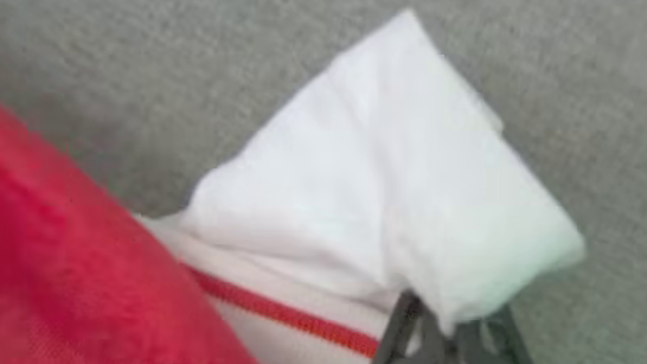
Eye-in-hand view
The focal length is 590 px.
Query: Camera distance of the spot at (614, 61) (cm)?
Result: Roughly 11.9 centimetres.
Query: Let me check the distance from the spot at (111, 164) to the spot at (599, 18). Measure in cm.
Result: About 10.8 centimetres apart.
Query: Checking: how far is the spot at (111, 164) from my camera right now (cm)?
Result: The spot at (111, 164) sits about 13.1 centimetres away.
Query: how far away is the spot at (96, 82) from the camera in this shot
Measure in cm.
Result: 13.5 centimetres.
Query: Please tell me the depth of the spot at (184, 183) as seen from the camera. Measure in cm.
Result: Somewhere near 12.8 centimetres.
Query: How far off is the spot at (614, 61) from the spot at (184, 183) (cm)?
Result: Best guess: 9.5 centimetres.
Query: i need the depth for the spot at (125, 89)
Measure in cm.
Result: Somewhere near 13.4 centimetres.
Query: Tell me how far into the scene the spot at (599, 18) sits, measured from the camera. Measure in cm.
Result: Its depth is about 12.1 centimetres.
